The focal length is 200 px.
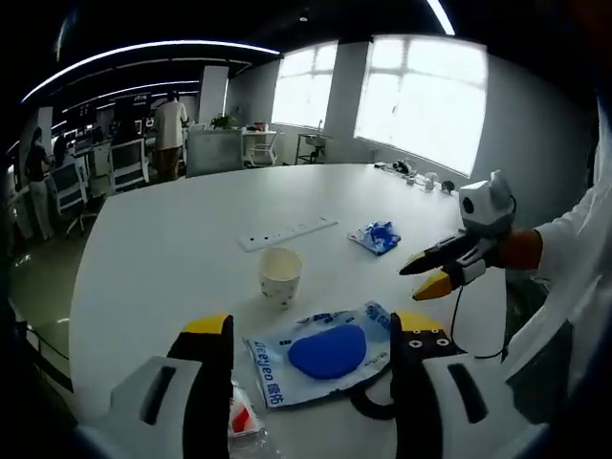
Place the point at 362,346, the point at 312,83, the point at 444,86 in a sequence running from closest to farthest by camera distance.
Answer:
the point at 362,346 → the point at 444,86 → the point at 312,83

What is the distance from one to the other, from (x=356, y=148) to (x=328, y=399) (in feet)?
9.779

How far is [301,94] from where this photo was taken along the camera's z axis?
10.873 ft

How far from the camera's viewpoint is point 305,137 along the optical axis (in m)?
2.972

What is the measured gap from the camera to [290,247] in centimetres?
45.2

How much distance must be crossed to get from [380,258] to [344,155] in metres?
2.755

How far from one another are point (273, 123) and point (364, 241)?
4.392 metres

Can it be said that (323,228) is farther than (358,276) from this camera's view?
Yes

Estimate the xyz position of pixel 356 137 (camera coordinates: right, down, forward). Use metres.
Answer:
(0.654, -1.328, 2.712)

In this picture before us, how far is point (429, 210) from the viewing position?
0.849 meters

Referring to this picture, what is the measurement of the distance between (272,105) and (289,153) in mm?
1450

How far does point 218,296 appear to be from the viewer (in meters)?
0.298

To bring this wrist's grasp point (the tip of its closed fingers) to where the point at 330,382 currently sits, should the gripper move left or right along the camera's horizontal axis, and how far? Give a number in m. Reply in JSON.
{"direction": "right", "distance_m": 0.025}

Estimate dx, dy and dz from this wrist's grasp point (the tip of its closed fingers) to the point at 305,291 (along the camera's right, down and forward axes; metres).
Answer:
(-0.009, 0.063, 0.222)

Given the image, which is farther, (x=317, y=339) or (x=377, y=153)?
(x=377, y=153)

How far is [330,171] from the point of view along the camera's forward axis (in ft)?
3.714

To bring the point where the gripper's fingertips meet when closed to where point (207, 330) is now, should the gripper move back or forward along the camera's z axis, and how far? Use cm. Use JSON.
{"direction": "back", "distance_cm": 4.3}

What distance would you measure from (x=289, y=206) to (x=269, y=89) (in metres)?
4.699

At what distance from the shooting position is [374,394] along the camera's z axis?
186 millimetres

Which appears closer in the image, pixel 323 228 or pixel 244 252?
pixel 244 252

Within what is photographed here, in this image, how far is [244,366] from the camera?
0.673ft

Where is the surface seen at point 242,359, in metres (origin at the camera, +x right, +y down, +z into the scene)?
(-0.092, 0.174, 0.214)

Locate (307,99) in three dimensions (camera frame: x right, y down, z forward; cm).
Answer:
(-8.2, -240.0, 325.5)

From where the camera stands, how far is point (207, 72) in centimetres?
362.0

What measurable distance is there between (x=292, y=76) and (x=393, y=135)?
105.20 inches

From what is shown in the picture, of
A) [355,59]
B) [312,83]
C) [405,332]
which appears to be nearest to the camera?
[405,332]

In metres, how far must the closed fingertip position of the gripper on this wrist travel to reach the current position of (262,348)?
0.154
